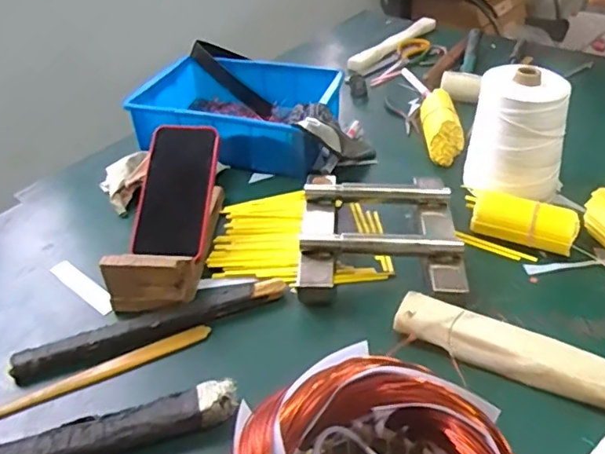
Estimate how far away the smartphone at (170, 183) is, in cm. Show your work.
Edge pixels: (189, 126), (165, 256)
Real size across the view: about 15.2 cm
Apparent size = sqrt((189 - 165)^2 + (256 - 126)^2) = 132 px
Focal length: about 560 px
Distance = focal length * real size / apparent size = 560 * 15.2 / 132 = 64.5 cm
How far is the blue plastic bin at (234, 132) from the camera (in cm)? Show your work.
Edge pixels: (141, 86), (338, 116)
Real size across the view: about 30.8 cm
Apparent size = sqrt((338 - 141)^2 + (116 - 86)^2) = 199 px
Distance = focal length * real size / apparent size = 560 * 30.8 / 199 = 86.7 cm
